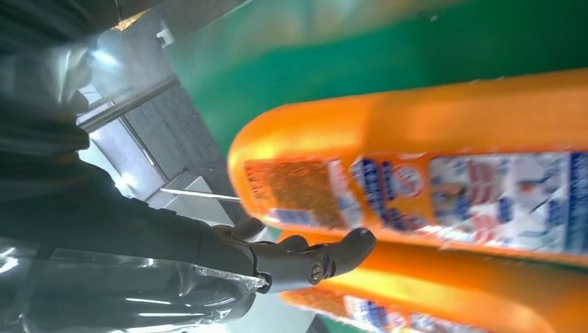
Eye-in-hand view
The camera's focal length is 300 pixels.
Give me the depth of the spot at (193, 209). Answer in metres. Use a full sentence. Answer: The depth of the spot at (193, 209) is 2.18 meters.
